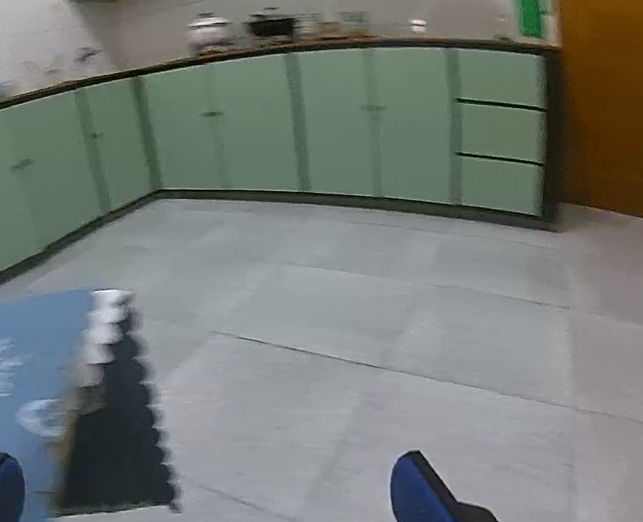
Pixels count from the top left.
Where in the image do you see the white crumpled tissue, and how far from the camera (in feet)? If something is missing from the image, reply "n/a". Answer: n/a
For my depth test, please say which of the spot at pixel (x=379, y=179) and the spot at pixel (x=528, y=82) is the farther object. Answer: the spot at pixel (x=379, y=179)
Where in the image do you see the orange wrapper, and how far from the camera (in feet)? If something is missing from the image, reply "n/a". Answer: n/a
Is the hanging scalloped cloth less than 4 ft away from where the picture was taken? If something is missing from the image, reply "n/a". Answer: yes
